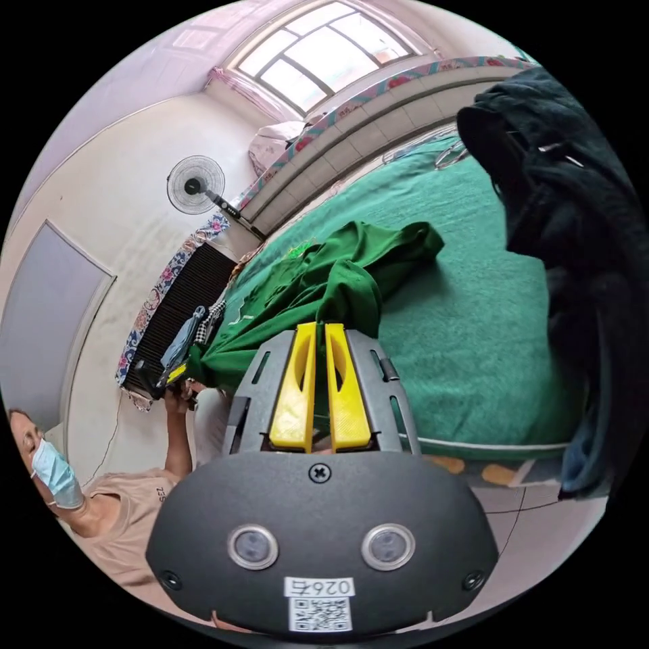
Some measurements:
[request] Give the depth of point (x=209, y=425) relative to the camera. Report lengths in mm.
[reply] Around 551 mm.
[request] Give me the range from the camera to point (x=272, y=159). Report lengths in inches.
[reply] Maybe 75.9 in.
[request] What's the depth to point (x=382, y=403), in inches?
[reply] The camera is 2.8 in from point (x=382, y=403).
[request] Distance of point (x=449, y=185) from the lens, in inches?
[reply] 12.4 in, roughly.
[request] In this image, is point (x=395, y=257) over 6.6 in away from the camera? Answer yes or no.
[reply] yes
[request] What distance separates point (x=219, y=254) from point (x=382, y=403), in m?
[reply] Best guess: 2.042 m.
